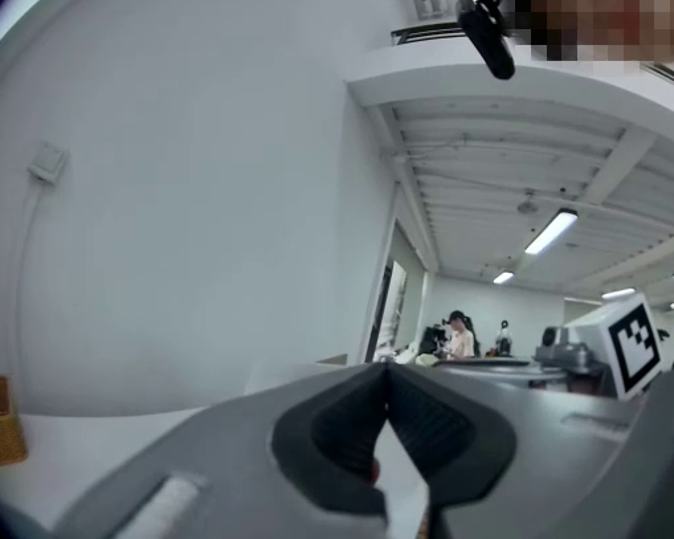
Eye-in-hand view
How far off is the surface at <395, 156> from whoever took this picture (m)?
1.53
From where this photo was taken, how far away is the surface at <281, 272> (m)?
0.93
what depth is the surface at <532, 223> at
[m]
1.86
